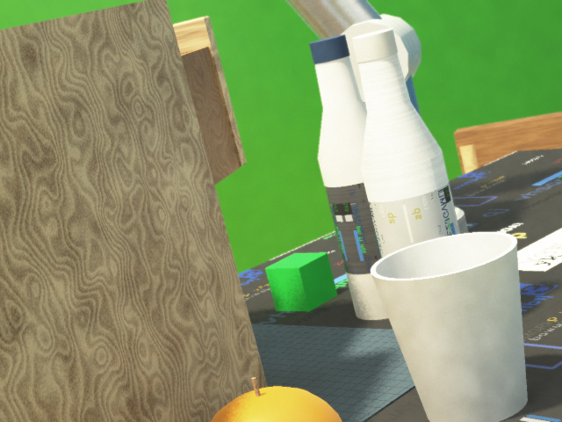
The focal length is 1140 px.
Nearer to camera: the block located at (301, 282), or the cup located at (458, 323)? Return JSON.
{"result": "cup"}

Camera distance of point (456, 200), in centimetres? No need to be exact. Return JSON.
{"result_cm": 130}

Judge whether point (214, 175) lies more than 200 centimeters away from the camera. Return JSON.
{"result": false}

Depth to point (232, 221), please. Give it in centimetres. No need to be exact. Return JSON.
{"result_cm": 413}

